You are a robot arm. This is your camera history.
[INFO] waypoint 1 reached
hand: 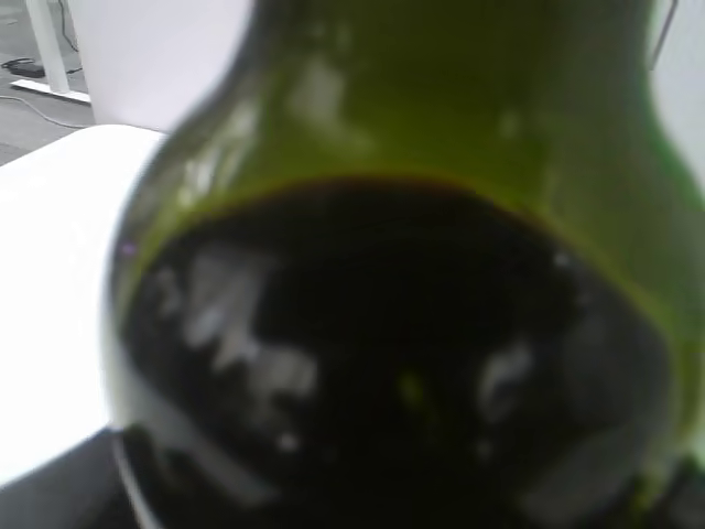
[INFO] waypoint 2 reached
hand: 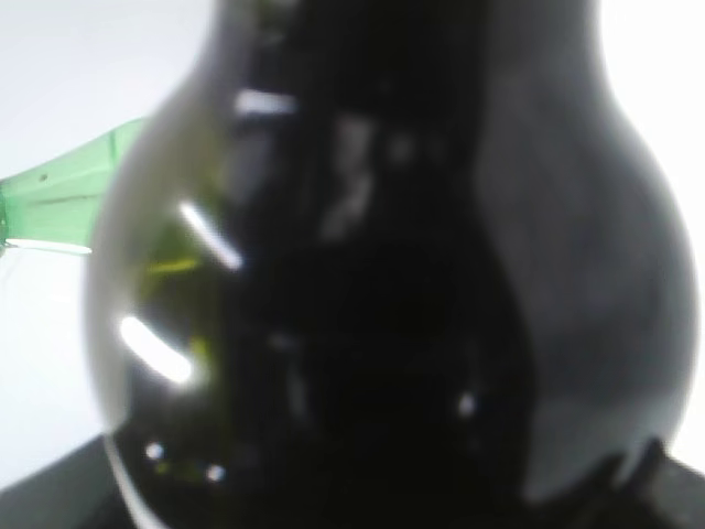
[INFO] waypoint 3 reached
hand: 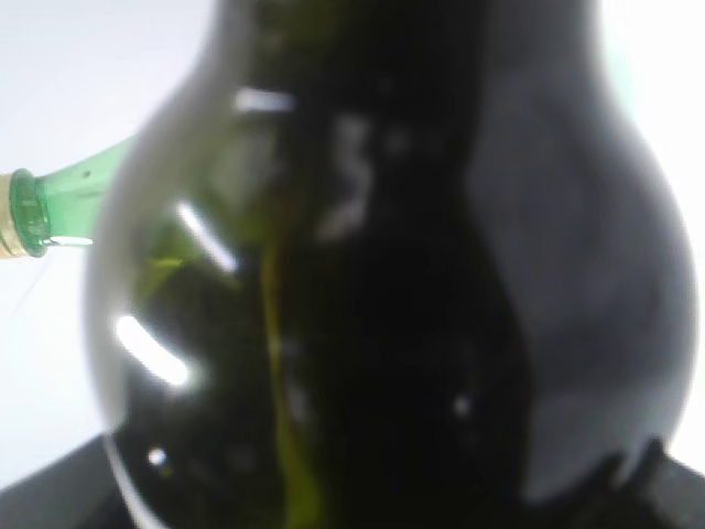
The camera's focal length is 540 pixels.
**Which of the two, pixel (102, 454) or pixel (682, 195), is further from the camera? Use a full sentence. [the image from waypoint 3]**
In terms of distance to the camera, between pixel (102, 454) and pixel (682, 195) the larger belongs to pixel (682, 195).

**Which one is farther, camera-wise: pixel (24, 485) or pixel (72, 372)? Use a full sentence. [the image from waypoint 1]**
As for pixel (24, 485) and pixel (72, 372), the farther away is pixel (72, 372).

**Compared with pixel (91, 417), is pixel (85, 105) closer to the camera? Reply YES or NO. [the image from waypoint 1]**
NO

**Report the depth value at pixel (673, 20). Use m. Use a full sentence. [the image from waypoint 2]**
The depth of pixel (673, 20) is 0.178 m.

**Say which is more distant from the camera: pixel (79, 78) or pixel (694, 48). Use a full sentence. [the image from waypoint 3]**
Depth comparison of pixel (79, 78) and pixel (694, 48): the farther is pixel (79, 78).

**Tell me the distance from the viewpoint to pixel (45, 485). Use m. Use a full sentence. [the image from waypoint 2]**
The range from the camera to pixel (45, 485) is 0.071 m.

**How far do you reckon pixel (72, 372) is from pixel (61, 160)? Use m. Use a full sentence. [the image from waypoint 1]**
The straight-line distance between pixel (72, 372) and pixel (61, 160) is 0.220 m.

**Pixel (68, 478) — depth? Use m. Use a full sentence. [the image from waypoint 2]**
The camera's distance to pixel (68, 478) comes out to 0.072 m.

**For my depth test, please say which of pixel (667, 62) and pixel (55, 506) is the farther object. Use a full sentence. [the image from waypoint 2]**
When pixel (667, 62) and pixel (55, 506) are compared by camera distance, the farther is pixel (667, 62).

